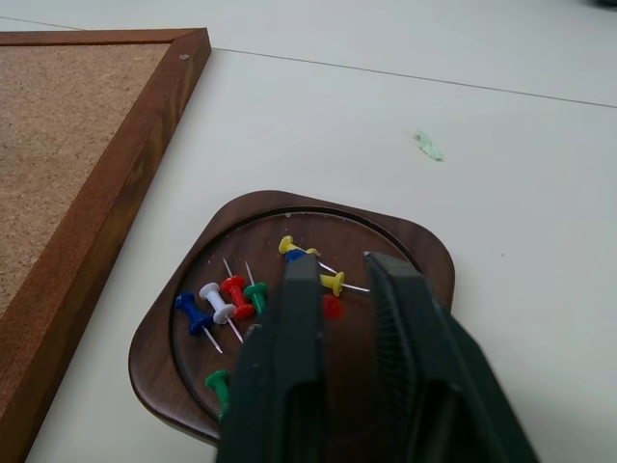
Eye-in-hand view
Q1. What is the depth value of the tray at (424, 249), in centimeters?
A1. 13.8 centimeters

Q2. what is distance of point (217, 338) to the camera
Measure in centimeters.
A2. 12.1 centimeters

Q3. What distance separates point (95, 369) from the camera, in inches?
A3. 4.8 inches

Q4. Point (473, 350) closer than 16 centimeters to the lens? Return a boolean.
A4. True

